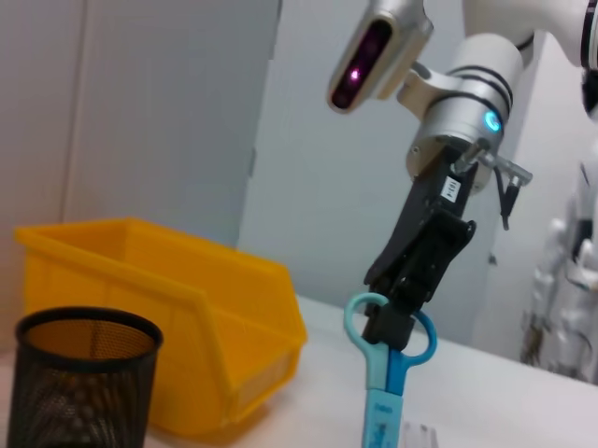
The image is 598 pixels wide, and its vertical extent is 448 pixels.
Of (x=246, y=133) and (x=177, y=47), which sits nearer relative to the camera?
(x=177, y=47)

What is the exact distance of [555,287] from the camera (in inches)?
85.24

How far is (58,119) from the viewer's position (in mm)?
505

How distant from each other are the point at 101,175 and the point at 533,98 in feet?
7.45

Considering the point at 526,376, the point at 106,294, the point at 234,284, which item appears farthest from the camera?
the point at 526,376

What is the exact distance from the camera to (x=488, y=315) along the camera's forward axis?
2.54 m

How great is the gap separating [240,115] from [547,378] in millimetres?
542

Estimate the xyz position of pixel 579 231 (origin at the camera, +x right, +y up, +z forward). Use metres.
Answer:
(0.935, -0.017, 1.871)

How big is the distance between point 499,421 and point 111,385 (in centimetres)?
41.7

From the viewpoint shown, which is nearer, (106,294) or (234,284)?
(106,294)

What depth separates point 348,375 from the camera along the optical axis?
0.61 m

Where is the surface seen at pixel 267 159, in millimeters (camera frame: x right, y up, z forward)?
(-40, 107, 909)

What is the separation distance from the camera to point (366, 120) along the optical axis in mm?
876

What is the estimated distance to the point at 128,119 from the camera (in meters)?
0.59

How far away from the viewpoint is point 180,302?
16.03 inches

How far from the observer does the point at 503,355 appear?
252.2cm

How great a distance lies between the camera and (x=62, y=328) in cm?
36.5

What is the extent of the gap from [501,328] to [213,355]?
92.74 inches

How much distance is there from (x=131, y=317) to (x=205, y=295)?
52mm

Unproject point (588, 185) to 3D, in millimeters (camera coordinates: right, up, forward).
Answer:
(961, 133, 1870)

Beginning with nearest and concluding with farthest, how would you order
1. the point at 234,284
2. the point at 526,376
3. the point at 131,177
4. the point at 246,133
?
the point at 234,284 < the point at 131,177 < the point at 526,376 < the point at 246,133

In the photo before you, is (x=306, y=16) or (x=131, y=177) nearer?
(x=131, y=177)

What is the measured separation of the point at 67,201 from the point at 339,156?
0.46m
